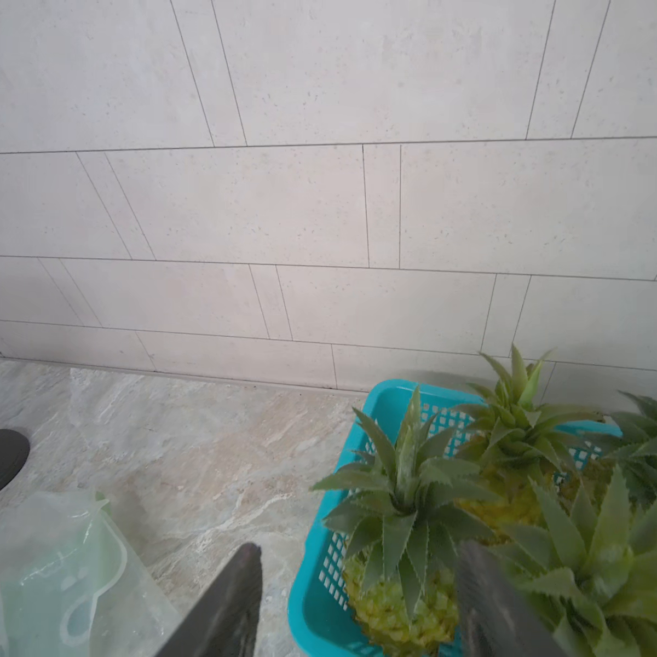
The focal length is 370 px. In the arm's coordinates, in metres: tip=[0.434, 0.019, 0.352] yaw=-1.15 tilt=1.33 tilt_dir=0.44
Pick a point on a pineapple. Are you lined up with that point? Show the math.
Pineapple: at (401, 521)
Going straight down, the gripper lands: below the picture
Gap right in the picture ≈ 0.016 m
Gap up in the picture ≈ 0.065 m
Picture right, in the arm's axes = (cos(yaw), sin(yaw)) = (cos(-1.15), sin(-1.15)) = (0.408, -0.913)
Picture up, in the arm's axes = (-sin(yaw), cos(yaw)) = (0.913, 0.408)
Move = gap right · picture right + gap up · picture up = 0.016 · (0.408, -0.913) + 0.065 · (0.913, 0.408) = (0.066, 0.012) m
Goal = tip + move = (0.434, 0.019) + (0.066, 0.012) = (0.500, 0.031) m
Length of the move = √(0.066² + 0.012²) = 0.067 m
Lined up (within 0.02 m)? 0.067 ≥ 0.02, so no
